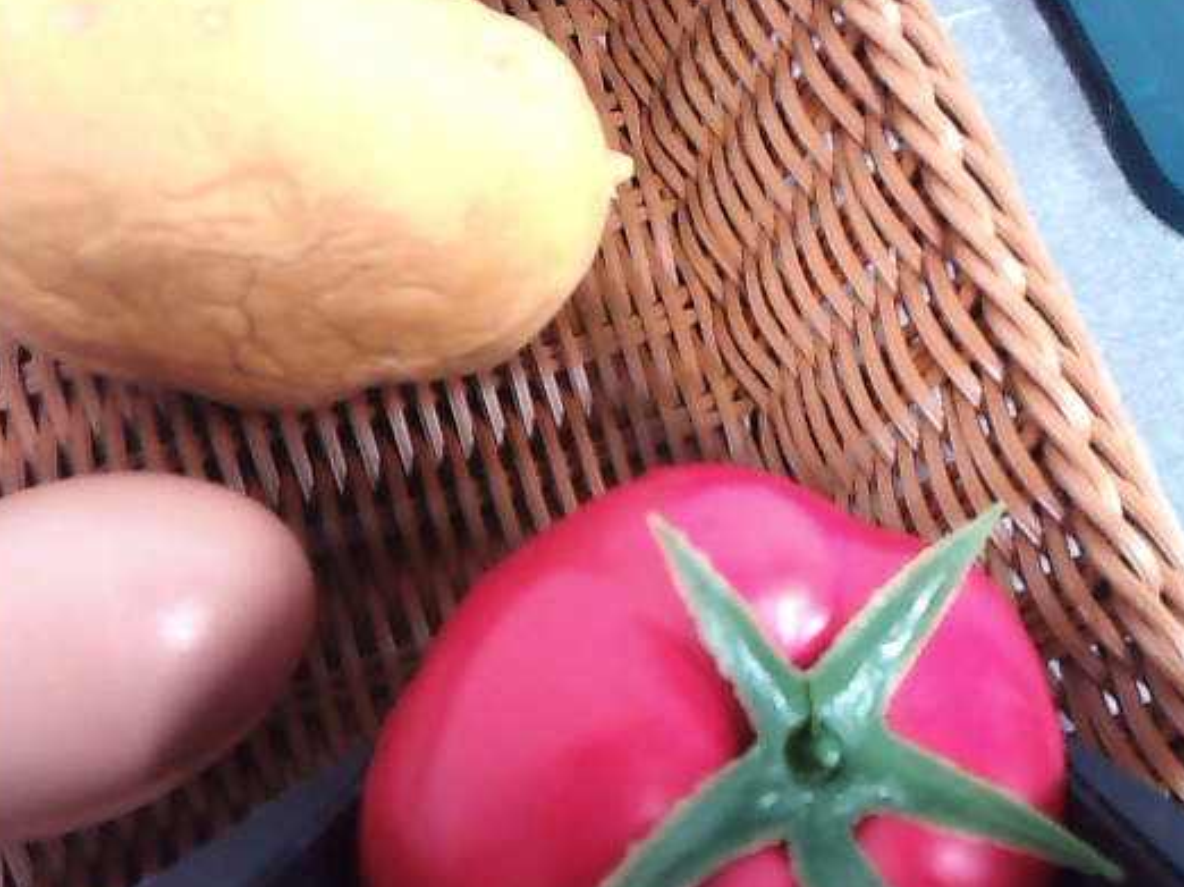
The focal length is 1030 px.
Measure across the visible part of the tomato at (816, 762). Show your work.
True size ≈ 6.9 cm
Edge pixels: (375, 762), (1064, 762)
Apparent size = 1064 - 375 = 689 px
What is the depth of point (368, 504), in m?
0.172
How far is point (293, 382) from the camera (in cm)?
14.4
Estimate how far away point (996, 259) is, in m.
0.139
